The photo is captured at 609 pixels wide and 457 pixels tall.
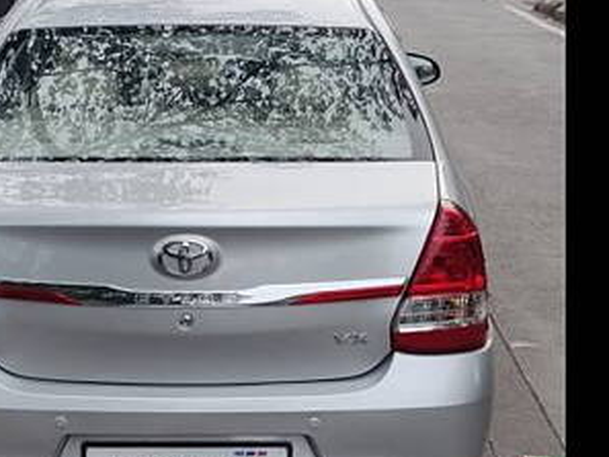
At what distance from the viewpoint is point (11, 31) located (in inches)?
170

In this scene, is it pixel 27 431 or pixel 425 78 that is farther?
pixel 425 78

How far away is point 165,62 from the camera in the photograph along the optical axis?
4166 mm

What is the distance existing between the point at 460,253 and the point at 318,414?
539mm

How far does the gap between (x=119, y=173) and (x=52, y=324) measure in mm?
450

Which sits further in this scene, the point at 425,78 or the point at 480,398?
the point at 425,78

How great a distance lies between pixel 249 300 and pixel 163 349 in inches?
9.4

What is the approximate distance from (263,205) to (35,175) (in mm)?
621

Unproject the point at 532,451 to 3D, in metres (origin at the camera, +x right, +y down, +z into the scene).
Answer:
(0.75, 0.74, 4.87)

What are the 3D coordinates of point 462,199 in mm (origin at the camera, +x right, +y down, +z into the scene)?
(410, -75, 3794)

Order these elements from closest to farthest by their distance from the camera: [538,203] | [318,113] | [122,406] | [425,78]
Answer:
[122,406] < [318,113] < [425,78] < [538,203]

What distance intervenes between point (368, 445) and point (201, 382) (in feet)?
1.41

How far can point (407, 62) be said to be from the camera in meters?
4.37

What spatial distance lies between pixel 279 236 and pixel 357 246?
0.64 feet

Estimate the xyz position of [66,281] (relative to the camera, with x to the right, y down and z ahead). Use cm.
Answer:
(-57, 13, 343)

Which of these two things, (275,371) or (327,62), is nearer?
(275,371)

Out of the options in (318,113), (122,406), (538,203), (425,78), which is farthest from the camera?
(538,203)

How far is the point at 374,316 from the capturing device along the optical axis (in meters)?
3.52

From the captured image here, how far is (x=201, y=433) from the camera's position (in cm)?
344

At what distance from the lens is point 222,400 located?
11.3ft

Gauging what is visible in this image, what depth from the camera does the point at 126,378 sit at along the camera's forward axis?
11.4 ft

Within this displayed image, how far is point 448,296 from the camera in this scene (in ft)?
11.8

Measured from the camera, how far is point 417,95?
418 cm
